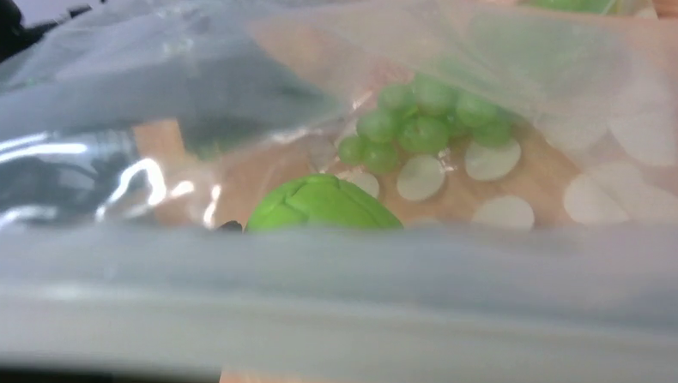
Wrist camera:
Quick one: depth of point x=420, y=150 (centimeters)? 20.5
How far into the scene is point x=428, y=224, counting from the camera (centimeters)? 19.3
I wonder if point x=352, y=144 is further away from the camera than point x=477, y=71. Yes.
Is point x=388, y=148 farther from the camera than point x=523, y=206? Yes.
